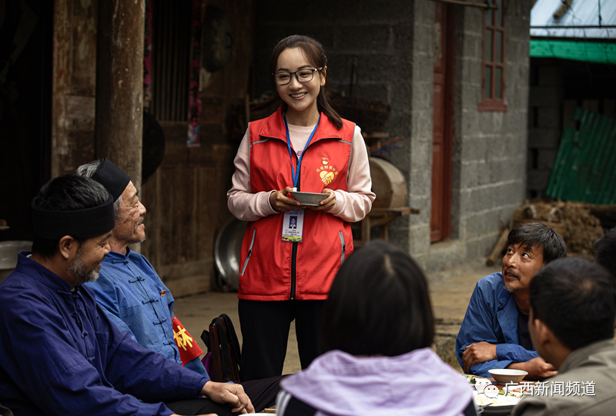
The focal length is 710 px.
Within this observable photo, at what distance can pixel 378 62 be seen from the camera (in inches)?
272

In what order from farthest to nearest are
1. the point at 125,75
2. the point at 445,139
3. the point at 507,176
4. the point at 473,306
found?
the point at 507,176, the point at 445,139, the point at 125,75, the point at 473,306

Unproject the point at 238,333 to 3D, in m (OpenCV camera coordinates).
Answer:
(-0.55, 0.98, 5.59)

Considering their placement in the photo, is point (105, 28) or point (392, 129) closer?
point (105, 28)

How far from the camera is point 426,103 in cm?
719

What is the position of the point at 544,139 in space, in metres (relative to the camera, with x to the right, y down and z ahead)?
(3.72, -1.07, 11.22)

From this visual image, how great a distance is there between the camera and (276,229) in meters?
3.08

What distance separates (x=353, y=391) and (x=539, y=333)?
672 millimetres

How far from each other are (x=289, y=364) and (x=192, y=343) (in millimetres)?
2029

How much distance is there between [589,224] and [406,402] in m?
9.07

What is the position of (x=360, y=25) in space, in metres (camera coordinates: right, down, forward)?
(0.51, -1.77, 6.93)

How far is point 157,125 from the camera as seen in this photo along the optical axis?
5.89m

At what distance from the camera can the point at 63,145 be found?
5156 mm

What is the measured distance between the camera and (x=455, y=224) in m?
8.30

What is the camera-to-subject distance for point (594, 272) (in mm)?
1722

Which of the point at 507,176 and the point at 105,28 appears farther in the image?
the point at 507,176

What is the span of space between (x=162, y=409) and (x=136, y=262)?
742 millimetres

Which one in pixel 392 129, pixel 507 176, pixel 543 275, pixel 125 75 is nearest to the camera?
pixel 543 275

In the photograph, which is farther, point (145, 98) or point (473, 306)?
point (145, 98)

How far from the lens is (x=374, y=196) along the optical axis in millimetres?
3344

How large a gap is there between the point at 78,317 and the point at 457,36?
674 cm

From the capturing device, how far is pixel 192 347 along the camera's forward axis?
2908 mm

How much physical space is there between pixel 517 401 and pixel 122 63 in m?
2.78
